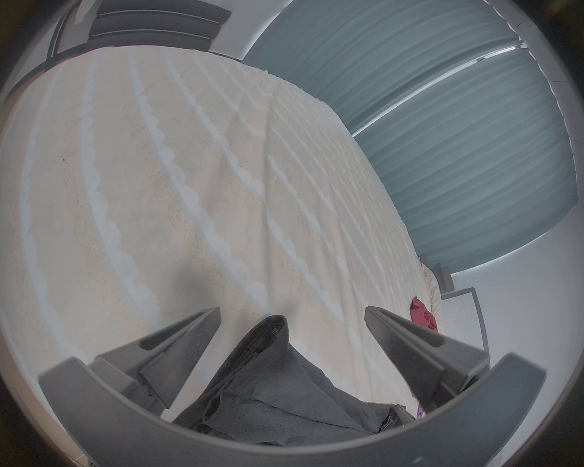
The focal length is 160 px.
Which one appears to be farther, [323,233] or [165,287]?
[323,233]

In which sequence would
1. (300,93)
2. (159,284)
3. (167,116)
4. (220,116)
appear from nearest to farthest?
(159,284) → (167,116) → (220,116) → (300,93)

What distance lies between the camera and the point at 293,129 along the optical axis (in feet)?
1.13

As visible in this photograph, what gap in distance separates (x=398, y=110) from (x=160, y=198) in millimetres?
1597

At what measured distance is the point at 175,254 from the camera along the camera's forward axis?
111 millimetres

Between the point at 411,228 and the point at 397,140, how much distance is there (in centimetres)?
84.8

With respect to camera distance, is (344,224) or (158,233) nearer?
(158,233)

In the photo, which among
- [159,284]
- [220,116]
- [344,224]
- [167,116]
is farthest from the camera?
[344,224]

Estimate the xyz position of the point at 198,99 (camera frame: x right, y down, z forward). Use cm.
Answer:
(-14.8, -21.3, 18.1)

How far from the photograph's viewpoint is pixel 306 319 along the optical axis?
0.17m

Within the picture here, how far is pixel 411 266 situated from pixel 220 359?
39.88 inches

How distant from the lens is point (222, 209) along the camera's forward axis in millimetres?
154

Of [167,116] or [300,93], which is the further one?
[300,93]

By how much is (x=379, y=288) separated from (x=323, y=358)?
0.830 ft

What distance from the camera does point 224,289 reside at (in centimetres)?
12.8

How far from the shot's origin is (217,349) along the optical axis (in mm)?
104

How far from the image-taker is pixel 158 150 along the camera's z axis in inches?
4.82

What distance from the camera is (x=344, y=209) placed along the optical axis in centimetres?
35.7

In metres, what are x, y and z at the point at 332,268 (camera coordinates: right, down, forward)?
(0.066, 0.055, 0.243)

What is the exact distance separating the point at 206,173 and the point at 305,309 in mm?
193

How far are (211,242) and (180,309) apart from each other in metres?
0.06

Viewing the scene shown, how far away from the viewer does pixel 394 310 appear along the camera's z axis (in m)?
0.38

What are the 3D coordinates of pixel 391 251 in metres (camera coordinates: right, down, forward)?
(0.378, 0.069, 0.530)
